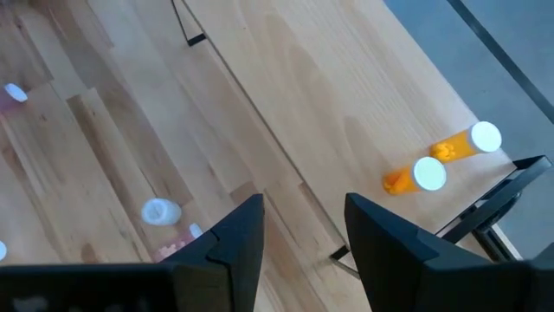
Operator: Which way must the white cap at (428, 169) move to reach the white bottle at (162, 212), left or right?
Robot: left
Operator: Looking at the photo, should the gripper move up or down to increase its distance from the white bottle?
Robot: up
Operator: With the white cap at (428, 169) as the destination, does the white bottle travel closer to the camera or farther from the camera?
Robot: closer
